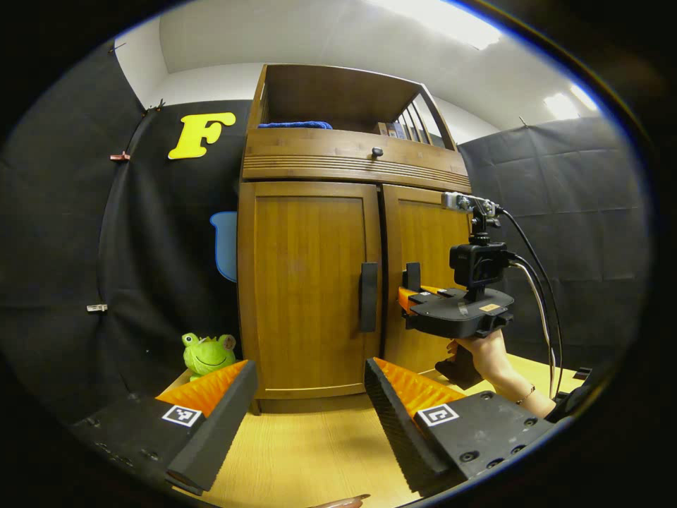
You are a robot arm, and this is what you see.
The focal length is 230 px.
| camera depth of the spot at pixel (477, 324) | 20.5 centimeters |
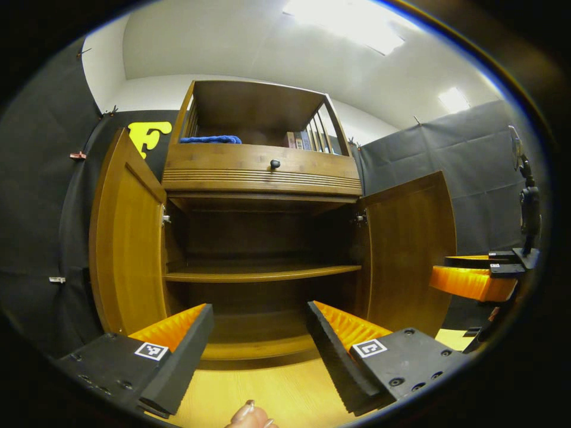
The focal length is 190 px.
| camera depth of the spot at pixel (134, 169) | 20.4 centimeters |
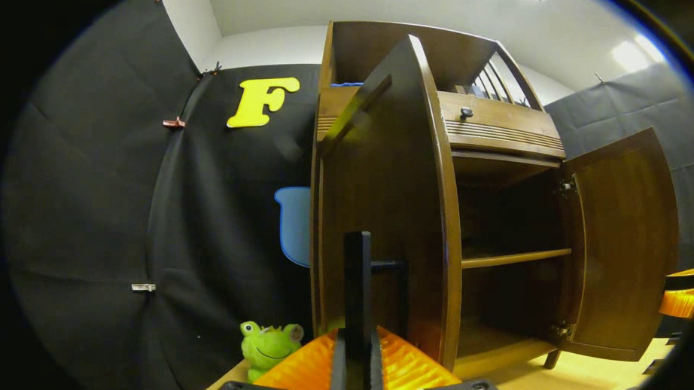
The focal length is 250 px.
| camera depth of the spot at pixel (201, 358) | 59.2 centimeters |
